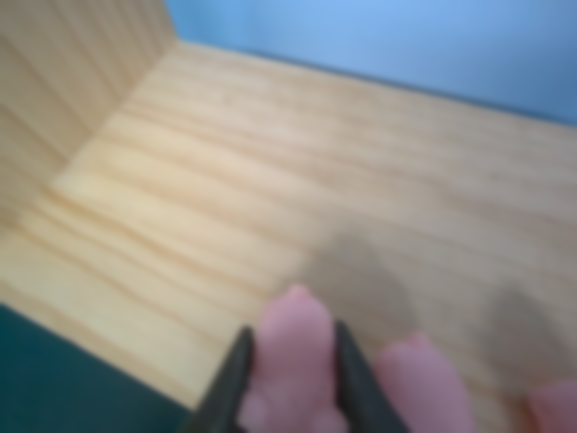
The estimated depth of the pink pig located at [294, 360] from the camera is 7 cm.
